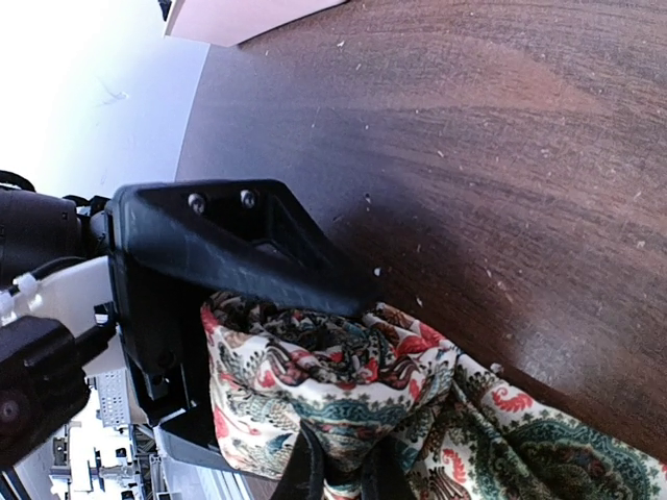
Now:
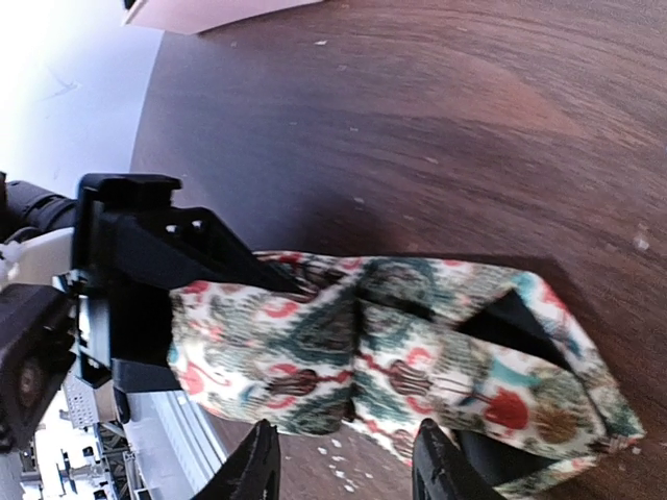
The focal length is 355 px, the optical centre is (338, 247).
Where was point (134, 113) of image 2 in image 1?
[182, 124]
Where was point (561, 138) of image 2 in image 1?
[577, 116]
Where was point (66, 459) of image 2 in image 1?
[97, 458]
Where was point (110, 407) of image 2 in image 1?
[142, 411]
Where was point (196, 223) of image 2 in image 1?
moved
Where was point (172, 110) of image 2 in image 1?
[212, 120]
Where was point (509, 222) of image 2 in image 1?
[520, 217]
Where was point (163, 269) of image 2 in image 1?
moved
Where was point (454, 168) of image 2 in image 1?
[463, 159]
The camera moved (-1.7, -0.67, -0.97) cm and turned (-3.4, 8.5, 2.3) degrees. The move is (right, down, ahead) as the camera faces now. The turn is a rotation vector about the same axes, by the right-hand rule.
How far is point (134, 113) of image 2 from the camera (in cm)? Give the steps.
In image 1: (182, 124)
Lens distortion: too large to triangulate
Depth: about 54.4 cm
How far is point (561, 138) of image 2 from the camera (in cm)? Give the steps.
In image 1: (577, 116)
Lens distortion: too large to triangulate
Depth: about 8.2 cm
